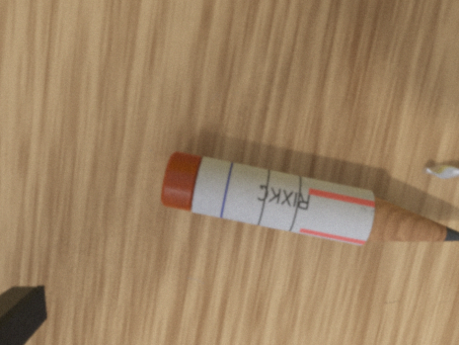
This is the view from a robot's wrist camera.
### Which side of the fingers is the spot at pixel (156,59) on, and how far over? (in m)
0.037 left

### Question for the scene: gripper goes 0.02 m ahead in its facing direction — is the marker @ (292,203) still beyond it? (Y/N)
Y

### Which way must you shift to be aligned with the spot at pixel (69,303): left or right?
left

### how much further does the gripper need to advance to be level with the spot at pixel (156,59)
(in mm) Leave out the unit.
55

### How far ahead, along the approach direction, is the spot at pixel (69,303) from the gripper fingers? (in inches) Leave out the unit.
2.2

